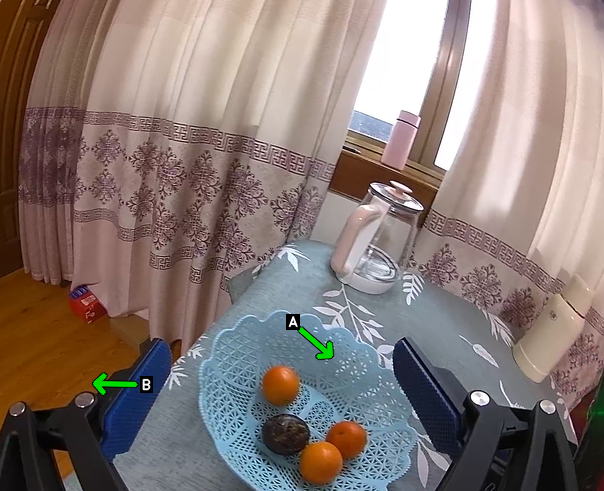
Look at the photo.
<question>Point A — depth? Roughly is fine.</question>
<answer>31 cm.</answer>
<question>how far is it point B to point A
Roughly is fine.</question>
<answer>98 cm.</answer>
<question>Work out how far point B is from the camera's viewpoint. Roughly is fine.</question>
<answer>73 cm.</answer>
